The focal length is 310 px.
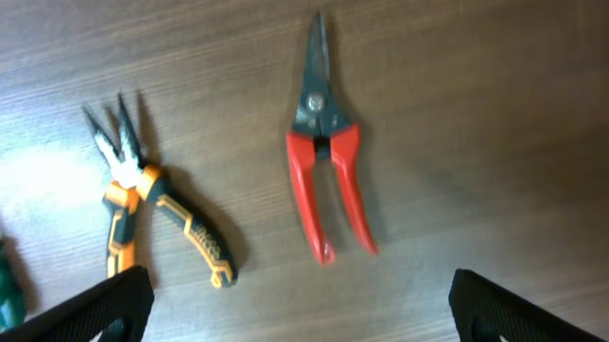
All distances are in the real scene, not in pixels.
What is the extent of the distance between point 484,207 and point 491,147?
0.045 m

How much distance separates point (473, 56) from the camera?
0.702ft

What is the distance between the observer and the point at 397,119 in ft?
0.726

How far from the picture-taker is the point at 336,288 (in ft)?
0.791

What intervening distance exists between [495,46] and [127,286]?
25.2cm

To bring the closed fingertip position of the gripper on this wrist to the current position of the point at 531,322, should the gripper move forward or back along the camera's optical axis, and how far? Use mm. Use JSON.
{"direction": "back", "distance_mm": 32}

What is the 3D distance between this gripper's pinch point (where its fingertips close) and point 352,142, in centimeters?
13.2

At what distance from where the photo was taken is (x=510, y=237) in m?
0.232

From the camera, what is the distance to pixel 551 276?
9.27 inches

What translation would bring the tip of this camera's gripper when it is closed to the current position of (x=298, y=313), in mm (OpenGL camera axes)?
(-2, -80, -150)

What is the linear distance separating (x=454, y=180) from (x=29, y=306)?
35.2 cm

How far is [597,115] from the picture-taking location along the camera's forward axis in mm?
217

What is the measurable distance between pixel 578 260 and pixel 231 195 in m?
0.268

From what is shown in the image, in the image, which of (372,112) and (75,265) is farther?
(75,265)

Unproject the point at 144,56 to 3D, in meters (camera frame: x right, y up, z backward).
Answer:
(-0.113, 0.081, -0.220)

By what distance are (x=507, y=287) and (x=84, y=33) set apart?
36.8 centimetres

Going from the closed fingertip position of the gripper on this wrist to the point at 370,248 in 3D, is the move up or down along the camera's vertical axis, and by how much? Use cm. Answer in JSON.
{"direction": "down", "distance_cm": 2.2}

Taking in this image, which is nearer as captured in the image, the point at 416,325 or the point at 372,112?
the point at 372,112

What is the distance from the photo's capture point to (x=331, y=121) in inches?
8.25

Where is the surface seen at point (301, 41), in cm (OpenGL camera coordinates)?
(0.0, 9.0, -21.5)

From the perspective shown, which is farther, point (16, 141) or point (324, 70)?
point (16, 141)

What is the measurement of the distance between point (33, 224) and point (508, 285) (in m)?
0.374

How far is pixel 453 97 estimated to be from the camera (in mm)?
218

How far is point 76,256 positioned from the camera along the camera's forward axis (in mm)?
243

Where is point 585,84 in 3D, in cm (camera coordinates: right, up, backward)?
(19.9, 6.0, -21.5)
